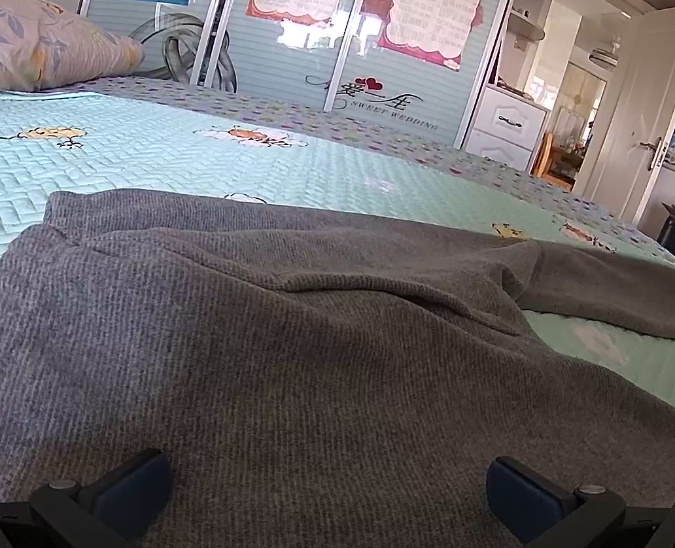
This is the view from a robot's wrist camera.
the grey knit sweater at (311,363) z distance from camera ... 17cm.
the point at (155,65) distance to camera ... 221cm.
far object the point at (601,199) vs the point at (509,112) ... The point at (601,199).
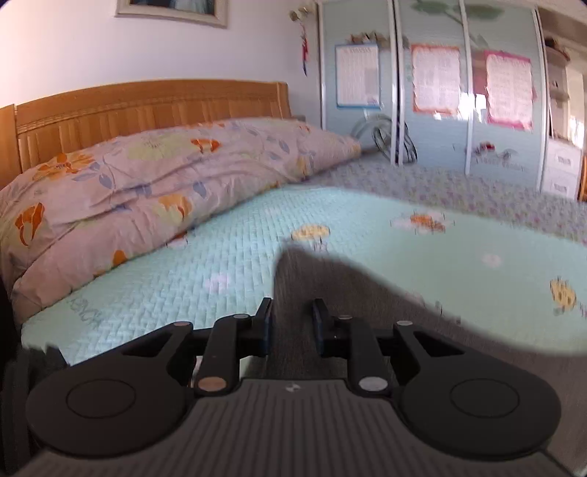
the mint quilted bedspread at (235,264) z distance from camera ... 51cm.
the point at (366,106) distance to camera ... 219cm.
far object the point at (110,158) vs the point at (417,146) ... The point at (417,146).
